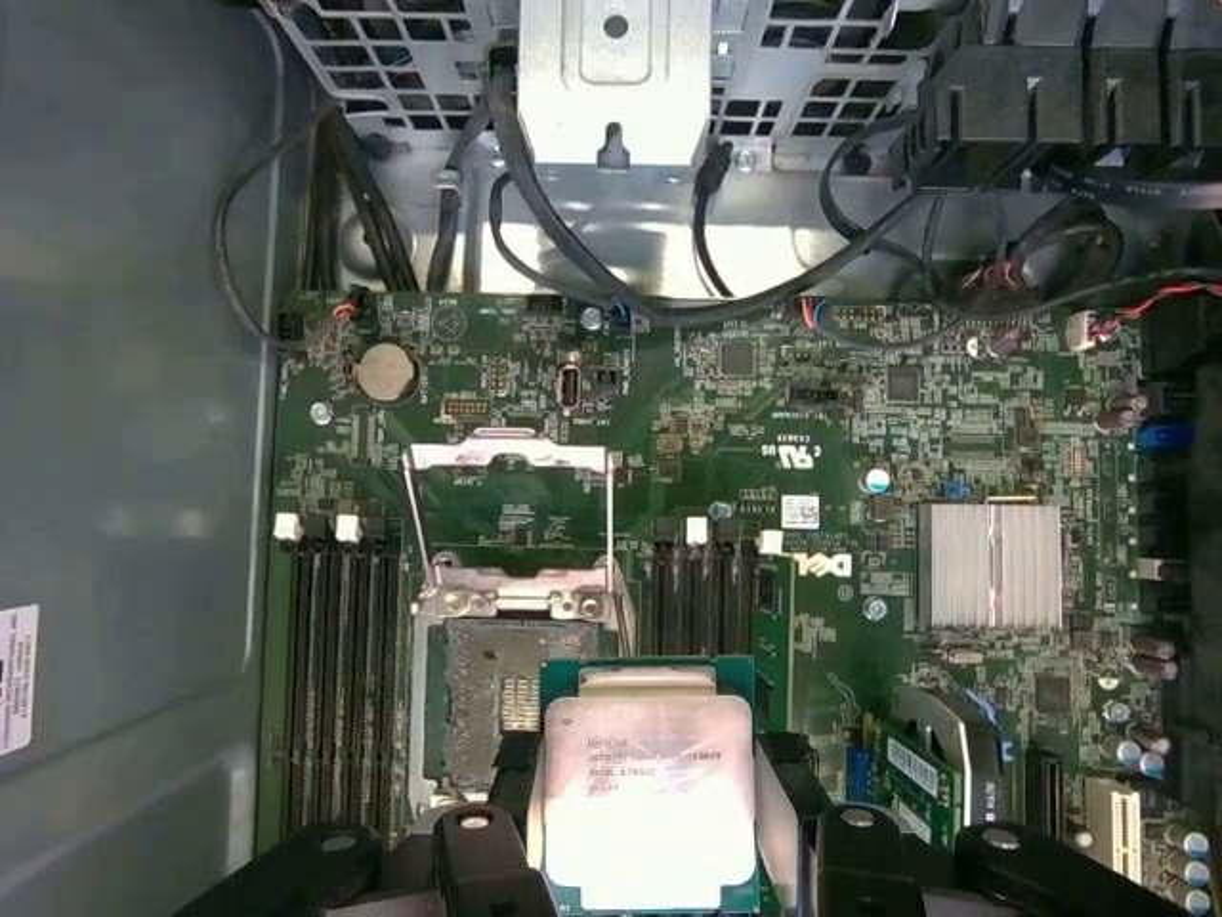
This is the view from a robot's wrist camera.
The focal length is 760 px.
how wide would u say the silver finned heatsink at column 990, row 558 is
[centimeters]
4.4 cm
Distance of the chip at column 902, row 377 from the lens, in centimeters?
26.4 cm
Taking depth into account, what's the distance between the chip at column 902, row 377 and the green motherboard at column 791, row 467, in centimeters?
5.0 cm
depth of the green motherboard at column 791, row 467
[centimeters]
26.3 cm
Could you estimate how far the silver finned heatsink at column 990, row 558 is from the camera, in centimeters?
24.9 cm
